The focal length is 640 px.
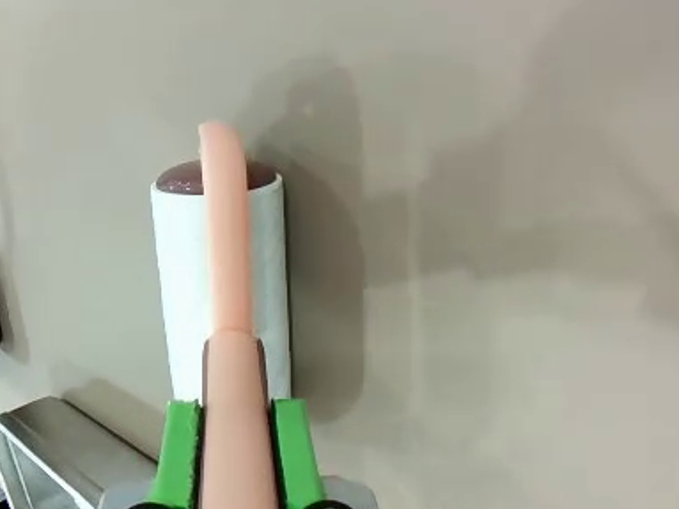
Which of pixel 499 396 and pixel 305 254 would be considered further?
pixel 305 254

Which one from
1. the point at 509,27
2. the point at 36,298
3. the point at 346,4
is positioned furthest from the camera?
the point at 36,298

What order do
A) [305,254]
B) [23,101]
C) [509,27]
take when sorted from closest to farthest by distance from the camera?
1. [509,27]
2. [305,254]
3. [23,101]

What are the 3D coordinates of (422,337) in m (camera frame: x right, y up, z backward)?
(0.028, -0.027, -0.209)

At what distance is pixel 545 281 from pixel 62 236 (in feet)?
0.90

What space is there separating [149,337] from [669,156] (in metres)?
0.26

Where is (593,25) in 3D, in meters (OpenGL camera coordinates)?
(0.065, 0.057, -0.146)

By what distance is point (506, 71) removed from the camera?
0.17m

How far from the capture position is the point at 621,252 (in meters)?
0.16

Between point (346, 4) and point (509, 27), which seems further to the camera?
point (346, 4)

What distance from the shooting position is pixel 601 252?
16.3 cm

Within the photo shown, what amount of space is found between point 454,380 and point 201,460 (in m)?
0.11

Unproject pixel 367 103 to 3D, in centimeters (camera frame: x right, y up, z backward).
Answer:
(0.9, 4.7, -19.5)

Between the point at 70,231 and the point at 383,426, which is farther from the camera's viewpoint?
the point at 70,231

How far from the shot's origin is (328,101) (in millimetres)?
204

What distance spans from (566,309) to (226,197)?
0.10 metres

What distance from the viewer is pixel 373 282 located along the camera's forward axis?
215 mm

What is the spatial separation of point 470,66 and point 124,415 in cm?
29.2

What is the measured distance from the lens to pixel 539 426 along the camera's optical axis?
190mm

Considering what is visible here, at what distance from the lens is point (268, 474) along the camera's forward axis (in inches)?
4.58

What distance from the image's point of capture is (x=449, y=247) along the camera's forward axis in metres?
0.19

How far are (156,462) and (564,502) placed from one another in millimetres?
248

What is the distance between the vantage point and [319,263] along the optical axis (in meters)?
0.23
